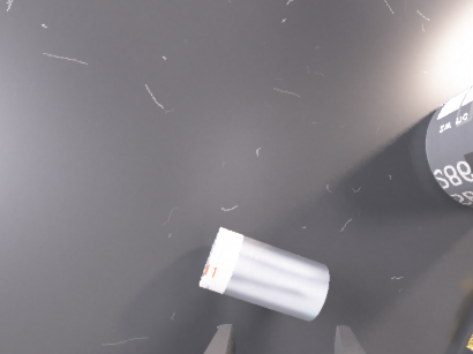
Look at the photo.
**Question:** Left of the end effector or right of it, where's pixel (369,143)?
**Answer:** right

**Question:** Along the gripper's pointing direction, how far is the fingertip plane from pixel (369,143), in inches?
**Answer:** 3.8 in

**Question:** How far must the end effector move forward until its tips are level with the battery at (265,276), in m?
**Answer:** 0.025 m

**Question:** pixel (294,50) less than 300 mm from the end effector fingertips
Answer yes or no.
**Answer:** yes

